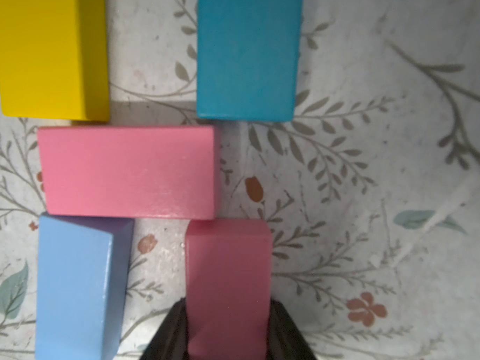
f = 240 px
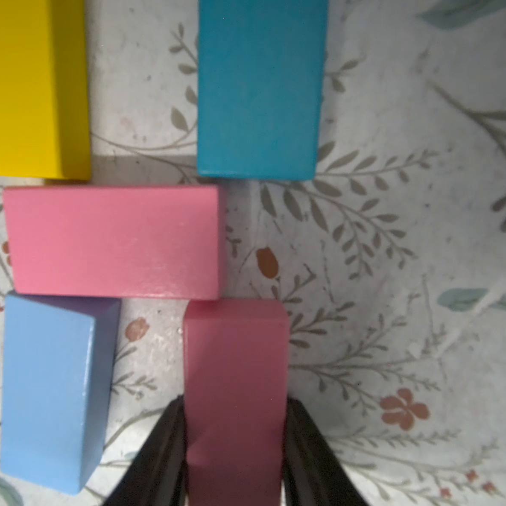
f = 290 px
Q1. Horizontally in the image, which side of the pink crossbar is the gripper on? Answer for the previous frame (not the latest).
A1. Right

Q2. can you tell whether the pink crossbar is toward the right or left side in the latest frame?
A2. Left

